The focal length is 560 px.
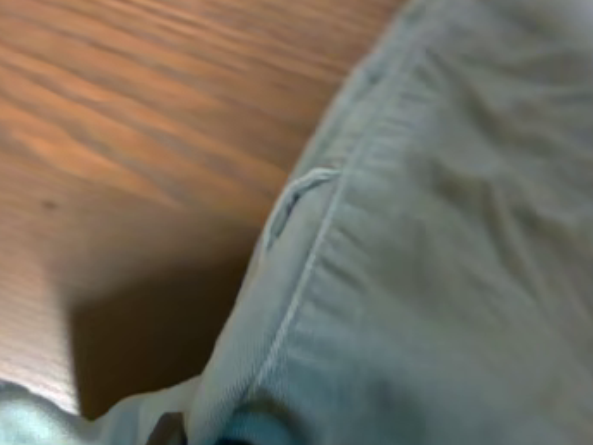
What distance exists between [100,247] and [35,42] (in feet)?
0.34

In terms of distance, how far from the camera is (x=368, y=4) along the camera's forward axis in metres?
0.28

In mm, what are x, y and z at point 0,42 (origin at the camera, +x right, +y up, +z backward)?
(-140, 86, -250)

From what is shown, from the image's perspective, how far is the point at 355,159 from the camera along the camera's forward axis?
0.26 meters

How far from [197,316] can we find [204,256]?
0.03m

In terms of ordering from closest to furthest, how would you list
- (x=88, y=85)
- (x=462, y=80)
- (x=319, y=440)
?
(x=319, y=440)
(x=88, y=85)
(x=462, y=80)

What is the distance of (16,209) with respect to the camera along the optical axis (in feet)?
0.78

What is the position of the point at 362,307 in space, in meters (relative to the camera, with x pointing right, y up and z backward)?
(0.028, -0.037, -0.249)

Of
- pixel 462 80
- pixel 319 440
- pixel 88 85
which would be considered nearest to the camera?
pixel 319 440

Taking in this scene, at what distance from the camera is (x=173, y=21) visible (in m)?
0.26

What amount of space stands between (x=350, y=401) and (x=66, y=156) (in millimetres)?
166

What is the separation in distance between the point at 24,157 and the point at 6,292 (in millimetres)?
62

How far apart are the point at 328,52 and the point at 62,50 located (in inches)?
4.92

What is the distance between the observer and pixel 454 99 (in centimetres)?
27.3

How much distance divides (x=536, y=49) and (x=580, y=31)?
0.83 inches

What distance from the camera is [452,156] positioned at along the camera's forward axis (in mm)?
268

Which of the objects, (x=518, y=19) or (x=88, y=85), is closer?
(x=88, y=85)

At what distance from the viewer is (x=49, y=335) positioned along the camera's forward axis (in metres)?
0.23

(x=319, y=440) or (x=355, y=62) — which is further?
(x=355, y=62)

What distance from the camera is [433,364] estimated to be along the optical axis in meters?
0.25

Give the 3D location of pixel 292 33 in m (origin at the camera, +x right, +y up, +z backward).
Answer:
(-0.003, 0.088, -0.271)

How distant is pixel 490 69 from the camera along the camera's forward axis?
0.910 feet

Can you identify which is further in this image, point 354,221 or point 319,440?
point 354,221
